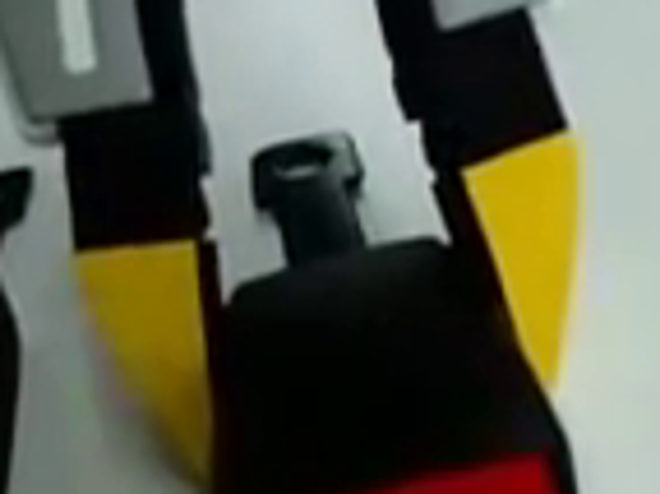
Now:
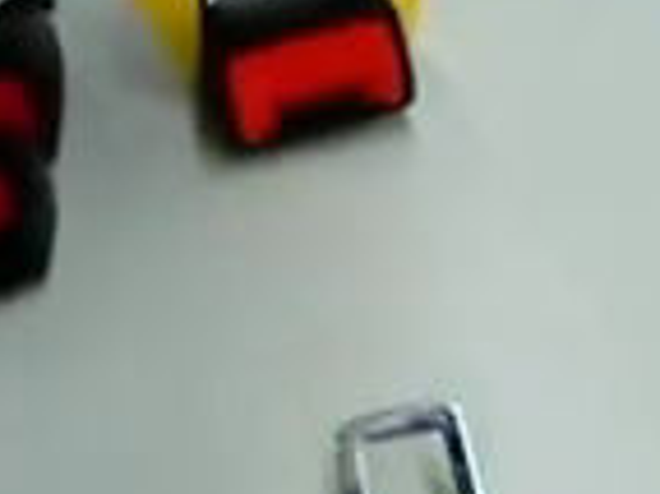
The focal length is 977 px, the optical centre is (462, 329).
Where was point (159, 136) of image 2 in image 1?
out of view
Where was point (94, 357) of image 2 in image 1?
out of view
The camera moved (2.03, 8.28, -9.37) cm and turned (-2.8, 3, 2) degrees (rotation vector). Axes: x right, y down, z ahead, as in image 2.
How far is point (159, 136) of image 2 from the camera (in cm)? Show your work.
In image 1: out of view, so can't triangulate
Depth by eye ~ 25.8 cm
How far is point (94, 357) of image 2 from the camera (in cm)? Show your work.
In image 1: out of view, so can't triangulate
Depth by eye ~ 19.5 cm
